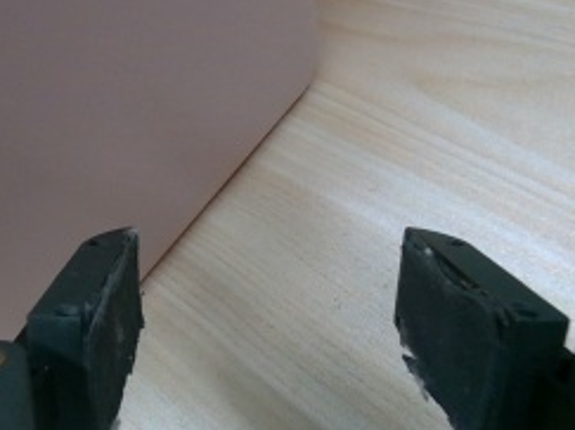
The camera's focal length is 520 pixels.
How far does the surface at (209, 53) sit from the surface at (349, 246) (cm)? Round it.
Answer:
6
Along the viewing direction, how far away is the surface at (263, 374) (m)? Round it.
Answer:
0.13
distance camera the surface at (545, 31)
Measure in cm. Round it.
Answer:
18
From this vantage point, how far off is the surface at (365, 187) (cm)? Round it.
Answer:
16
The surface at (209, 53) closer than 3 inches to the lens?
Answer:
no
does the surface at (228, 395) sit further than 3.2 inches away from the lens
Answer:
yes
